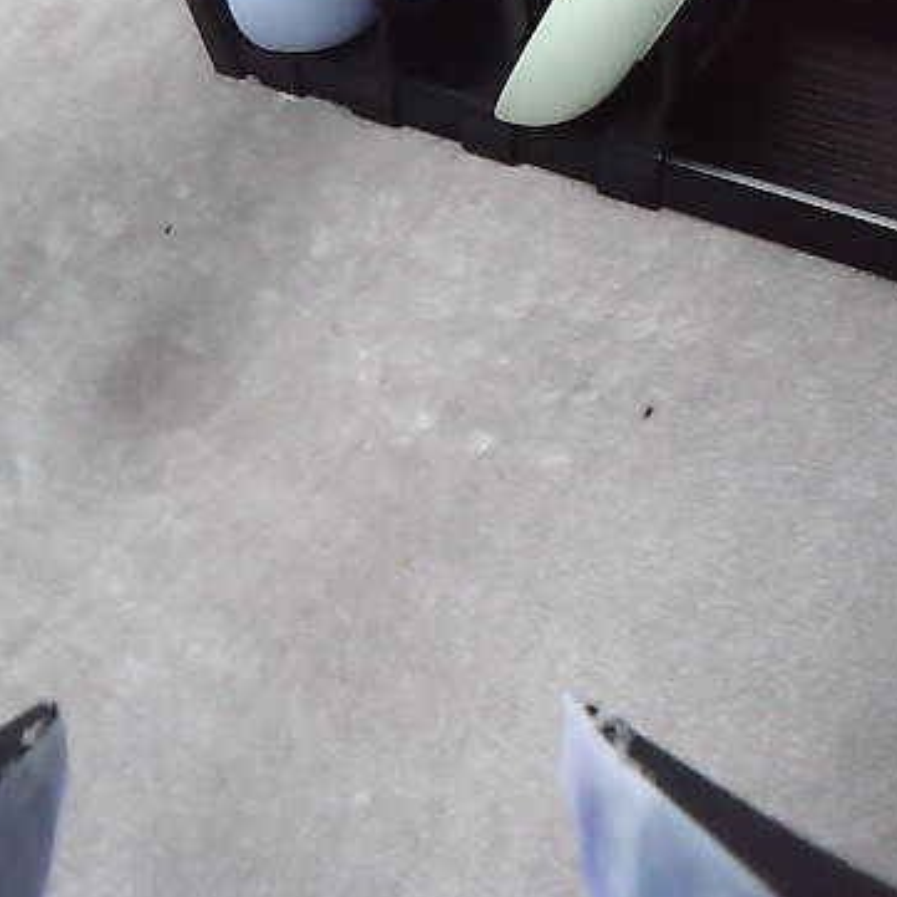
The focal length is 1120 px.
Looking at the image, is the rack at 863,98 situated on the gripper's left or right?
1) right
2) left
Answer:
1)
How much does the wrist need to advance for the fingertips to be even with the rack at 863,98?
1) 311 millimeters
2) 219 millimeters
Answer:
1)
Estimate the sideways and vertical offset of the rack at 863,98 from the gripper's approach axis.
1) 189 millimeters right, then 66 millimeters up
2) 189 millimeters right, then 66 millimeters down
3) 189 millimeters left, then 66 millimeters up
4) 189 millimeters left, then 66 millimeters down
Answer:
1)
